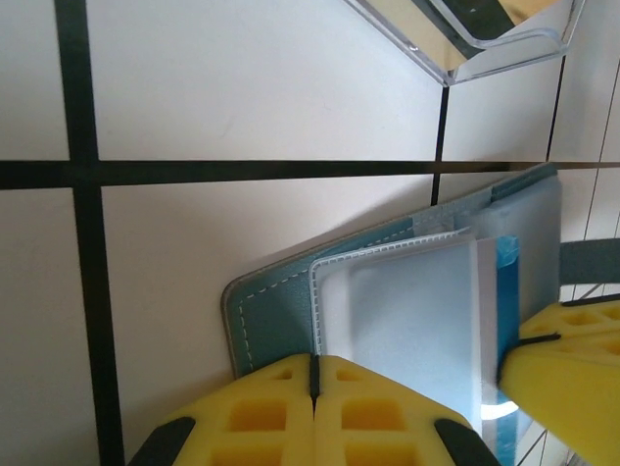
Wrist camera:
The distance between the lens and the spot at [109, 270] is 63 millimetres.
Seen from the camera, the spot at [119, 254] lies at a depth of 63 millimetres.
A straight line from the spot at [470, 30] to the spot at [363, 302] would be 73 millimetres long.
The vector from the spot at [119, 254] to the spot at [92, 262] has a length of 4 millimetres.
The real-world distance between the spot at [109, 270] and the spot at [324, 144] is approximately 52 millimetres.
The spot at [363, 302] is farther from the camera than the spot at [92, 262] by 34 millimetres.
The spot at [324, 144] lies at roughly 89 millimetres from the camera.
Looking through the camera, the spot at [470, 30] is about 96 millimetres away.
